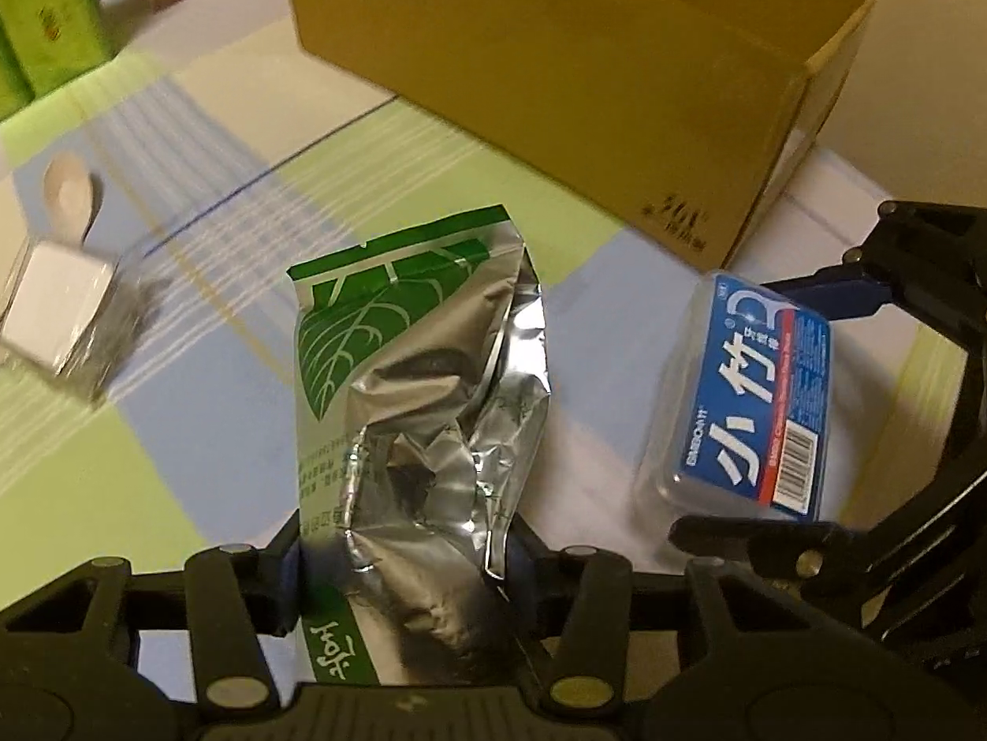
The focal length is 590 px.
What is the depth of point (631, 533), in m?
0.213
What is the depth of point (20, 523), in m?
0.223
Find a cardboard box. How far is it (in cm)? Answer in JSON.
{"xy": [668, 84], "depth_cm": 20.9}
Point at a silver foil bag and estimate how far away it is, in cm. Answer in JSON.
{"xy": [419, 337], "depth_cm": 14.1}
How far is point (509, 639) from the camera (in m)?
0.114
